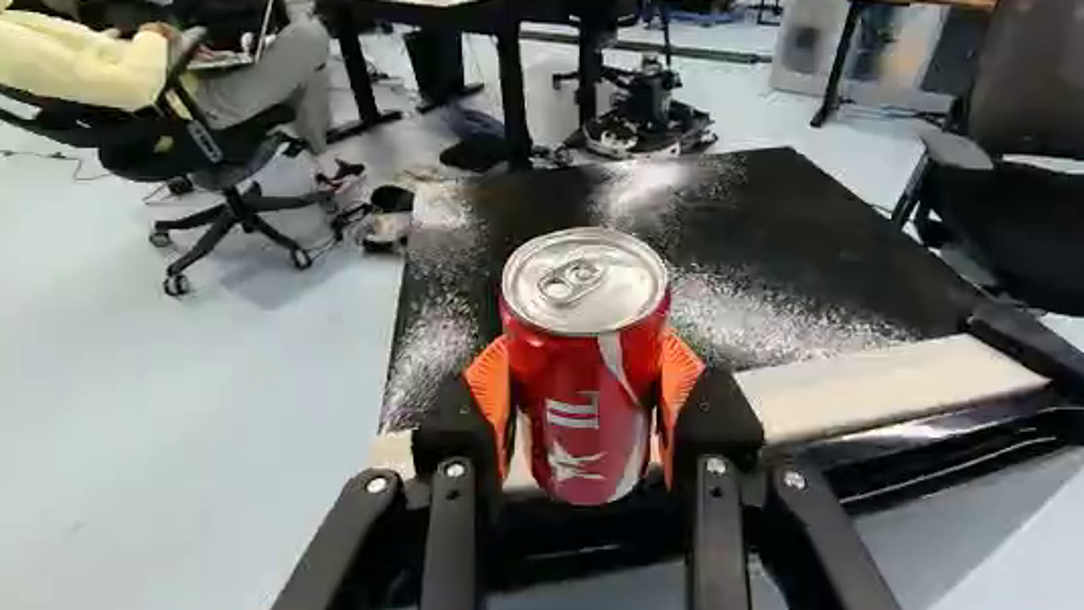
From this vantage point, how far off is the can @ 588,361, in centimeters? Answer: around 15.6 cm
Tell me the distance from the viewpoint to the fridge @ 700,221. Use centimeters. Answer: around 48.3 cm
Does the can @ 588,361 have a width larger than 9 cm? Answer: no
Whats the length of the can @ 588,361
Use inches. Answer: around 4.5 in
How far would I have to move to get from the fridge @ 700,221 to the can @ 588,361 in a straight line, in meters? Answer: around 0.355 m
